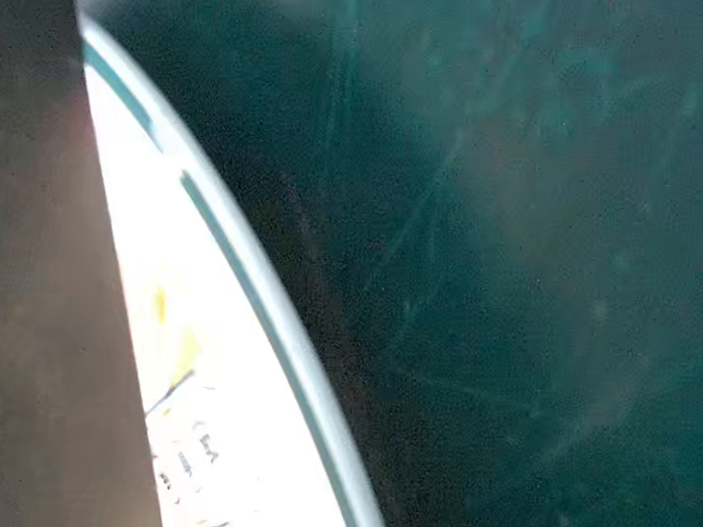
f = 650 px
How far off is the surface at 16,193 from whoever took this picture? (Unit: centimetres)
8 centimetres.
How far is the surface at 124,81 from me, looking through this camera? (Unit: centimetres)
9 centimetres.
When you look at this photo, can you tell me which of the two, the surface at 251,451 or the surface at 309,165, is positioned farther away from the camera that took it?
The surface at 251,451.
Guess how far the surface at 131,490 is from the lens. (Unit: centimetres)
10 centimetres.
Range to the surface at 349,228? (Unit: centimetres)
9 centimetres.
